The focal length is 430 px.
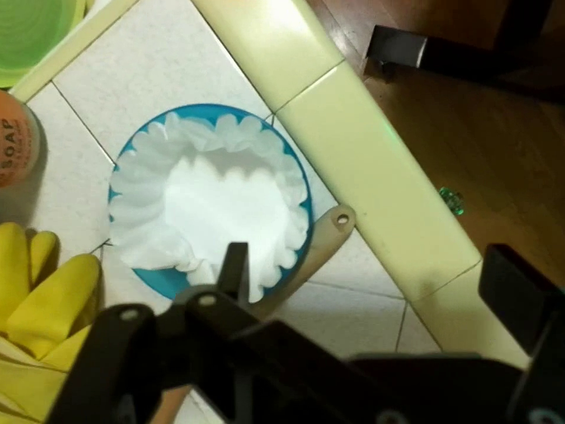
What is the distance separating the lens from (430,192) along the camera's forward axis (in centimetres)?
27.0

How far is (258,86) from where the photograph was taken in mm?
272

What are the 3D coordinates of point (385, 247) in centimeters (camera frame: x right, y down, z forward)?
(6.6, 2.3, 27.9)

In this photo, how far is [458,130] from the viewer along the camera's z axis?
109.9cm

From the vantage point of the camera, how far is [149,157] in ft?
0.816

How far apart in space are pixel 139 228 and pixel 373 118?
16.0 cm

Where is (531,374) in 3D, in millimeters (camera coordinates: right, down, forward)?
(45, 30, 79)

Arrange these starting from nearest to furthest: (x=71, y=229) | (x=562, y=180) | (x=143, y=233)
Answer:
(x=143, y=233), (x=71, y=229), (x=562, y=180)

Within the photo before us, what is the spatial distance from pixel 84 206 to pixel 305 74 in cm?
17.6

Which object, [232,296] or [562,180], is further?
[562,180]

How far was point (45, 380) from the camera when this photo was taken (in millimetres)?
281

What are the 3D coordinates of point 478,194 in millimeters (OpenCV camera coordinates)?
(509, -45, 1125)

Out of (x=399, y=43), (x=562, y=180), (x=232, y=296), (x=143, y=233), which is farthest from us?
(x=562, y=180)

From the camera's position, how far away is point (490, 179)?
3.652 ft

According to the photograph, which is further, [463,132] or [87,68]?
[463,132]

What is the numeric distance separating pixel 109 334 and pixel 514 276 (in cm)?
12.1

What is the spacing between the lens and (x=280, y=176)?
0.267m

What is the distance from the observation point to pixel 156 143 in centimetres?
24.5

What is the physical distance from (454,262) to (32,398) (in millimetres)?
297

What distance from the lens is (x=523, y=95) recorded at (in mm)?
1030

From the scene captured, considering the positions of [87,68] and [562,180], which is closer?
[87,68]

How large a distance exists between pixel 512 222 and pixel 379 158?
3.337 ft

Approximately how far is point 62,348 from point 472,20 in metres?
1.098
